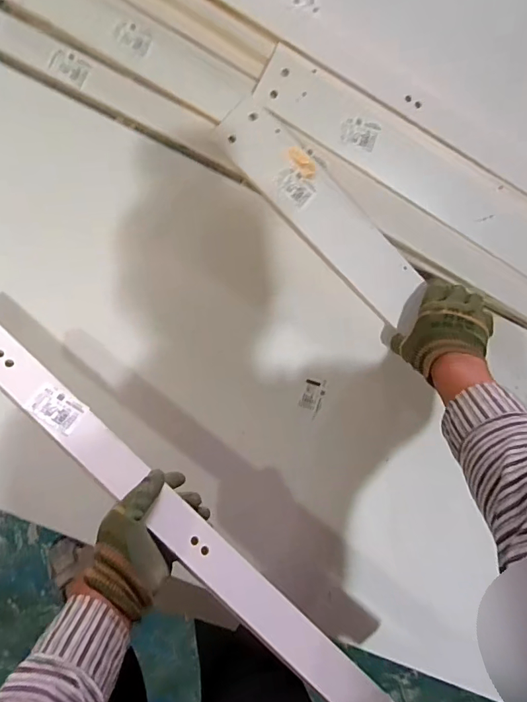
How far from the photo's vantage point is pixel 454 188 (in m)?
0.661

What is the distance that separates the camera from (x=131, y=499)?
1.628 feet

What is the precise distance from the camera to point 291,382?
0.692 m

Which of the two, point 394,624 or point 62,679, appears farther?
point 394,624

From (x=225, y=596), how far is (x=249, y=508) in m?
0.172

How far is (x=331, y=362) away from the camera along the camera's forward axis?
67.5 cm

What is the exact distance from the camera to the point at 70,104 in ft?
2.044

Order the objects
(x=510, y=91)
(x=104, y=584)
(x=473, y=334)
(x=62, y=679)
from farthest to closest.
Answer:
1. (x=510, y=91)
2. (x=473, y=334)
3. (x=104, y=584)
4. (x=62, y=679)

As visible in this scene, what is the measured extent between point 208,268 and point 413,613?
631 mm

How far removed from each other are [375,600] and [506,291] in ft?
1.735

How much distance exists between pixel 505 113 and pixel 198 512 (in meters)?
0.728

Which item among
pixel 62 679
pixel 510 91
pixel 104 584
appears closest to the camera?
pixel 62 679

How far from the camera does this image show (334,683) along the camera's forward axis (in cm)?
52.1

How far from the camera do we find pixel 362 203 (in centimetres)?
65.1

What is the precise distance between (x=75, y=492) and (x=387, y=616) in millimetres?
532

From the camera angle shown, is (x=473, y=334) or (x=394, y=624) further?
(x=394, y=624)

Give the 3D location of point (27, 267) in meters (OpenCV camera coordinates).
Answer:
(-0.332, -0.118, 0.637)

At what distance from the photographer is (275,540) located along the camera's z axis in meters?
0.692

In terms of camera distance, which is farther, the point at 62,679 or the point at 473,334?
the point at 473,334

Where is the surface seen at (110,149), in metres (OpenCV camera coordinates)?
(-0.214, -0.282, 0.630)

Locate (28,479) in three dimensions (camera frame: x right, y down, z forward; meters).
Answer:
(-0.352, 0.192, 0.685)

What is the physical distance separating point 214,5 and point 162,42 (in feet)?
0.286

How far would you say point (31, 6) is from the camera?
0.612 m
